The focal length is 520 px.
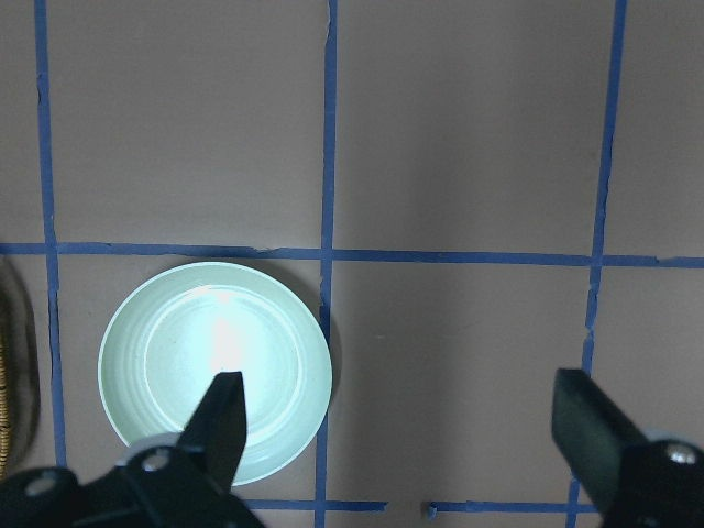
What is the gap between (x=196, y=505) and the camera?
0.08 metres

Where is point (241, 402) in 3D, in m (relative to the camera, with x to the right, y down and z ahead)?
(-0.033, 0.039, 0.142)

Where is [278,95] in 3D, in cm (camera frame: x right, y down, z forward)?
(-6.9, -14.1, 43.4)

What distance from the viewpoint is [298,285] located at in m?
0.46

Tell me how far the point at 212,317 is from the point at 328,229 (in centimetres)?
12.8

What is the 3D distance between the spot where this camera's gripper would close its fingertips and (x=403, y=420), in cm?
33.5

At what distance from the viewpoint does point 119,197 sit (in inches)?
17.45

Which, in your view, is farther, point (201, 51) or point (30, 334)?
point (30, 334)

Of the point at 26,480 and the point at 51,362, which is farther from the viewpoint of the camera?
the point at 51,362

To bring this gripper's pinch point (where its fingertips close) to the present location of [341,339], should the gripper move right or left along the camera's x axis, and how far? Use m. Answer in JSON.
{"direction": "left", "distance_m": 0.029}

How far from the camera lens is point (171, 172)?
0.44m

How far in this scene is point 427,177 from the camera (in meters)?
0.45

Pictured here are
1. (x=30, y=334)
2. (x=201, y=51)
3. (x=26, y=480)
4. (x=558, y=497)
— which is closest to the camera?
(x=26, y=480)

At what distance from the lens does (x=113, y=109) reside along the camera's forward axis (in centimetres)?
43.3

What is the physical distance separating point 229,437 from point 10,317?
0.43 metres

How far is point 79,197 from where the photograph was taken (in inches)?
17.42

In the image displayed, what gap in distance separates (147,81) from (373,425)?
0.36m

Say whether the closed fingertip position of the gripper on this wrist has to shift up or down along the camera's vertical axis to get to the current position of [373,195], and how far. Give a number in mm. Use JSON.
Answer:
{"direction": "up", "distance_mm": 97}

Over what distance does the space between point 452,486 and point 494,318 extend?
0.17m

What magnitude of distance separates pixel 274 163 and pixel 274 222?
0.05 metres

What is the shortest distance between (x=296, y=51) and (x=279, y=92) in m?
0.04

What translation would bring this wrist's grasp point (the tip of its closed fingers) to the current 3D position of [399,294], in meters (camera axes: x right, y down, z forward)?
(0.024, -0.010, 0.300)

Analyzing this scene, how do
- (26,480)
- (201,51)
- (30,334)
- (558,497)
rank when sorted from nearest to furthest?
(26,480) < (201,51) < (30,334) < (558,497)

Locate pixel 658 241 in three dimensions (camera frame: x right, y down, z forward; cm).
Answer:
(26.6, -1.9, 45.8)

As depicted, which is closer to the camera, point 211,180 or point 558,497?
point 211,180

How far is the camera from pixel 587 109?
0.44 m

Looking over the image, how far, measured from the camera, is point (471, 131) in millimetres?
441
